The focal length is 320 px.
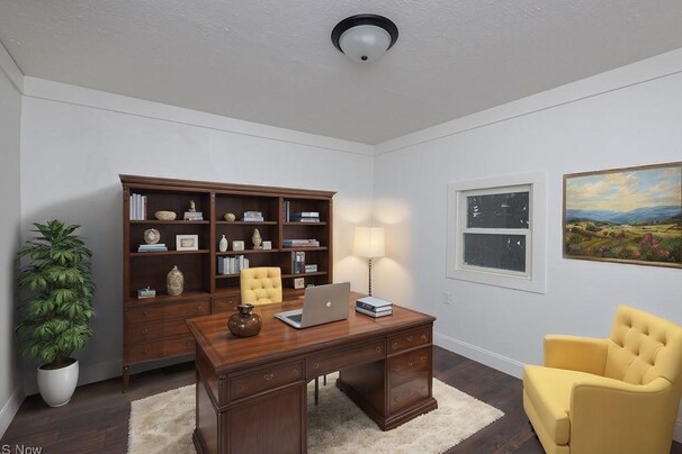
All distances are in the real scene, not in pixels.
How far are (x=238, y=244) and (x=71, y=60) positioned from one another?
2027 millimetres

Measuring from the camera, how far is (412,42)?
2098mm

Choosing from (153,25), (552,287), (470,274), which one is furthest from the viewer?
(470,274)

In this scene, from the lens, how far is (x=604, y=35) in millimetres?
2026

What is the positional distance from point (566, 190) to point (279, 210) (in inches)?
108

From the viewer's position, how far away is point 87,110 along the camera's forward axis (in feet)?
9.46

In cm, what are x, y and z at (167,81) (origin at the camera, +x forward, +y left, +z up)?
(271, 147, 123)

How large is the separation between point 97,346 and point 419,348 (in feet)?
9.42

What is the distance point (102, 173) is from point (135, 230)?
59cm

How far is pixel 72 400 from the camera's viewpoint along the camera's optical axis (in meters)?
2.61

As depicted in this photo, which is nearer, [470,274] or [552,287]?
[552,287]

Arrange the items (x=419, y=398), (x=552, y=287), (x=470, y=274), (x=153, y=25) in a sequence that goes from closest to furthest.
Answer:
(x=153, y=25), (x=419, y=398), (x=552, y=287), (x=470, y=274)

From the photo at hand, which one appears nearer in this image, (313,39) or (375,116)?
(313,39)

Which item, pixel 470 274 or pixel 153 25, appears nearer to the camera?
pixel 153 25

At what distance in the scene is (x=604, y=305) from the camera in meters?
2.53

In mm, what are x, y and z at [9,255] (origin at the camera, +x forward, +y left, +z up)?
(2355, 2425, -209)

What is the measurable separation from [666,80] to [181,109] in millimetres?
4059

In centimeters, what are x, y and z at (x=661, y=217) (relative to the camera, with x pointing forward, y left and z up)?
(225, -222, 7)

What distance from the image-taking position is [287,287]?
3917 mm

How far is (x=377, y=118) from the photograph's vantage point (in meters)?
3.61

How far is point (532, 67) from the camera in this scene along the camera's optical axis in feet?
8.04

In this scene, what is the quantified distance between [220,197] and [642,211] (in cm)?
372

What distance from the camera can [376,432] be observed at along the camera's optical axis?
2.21 m
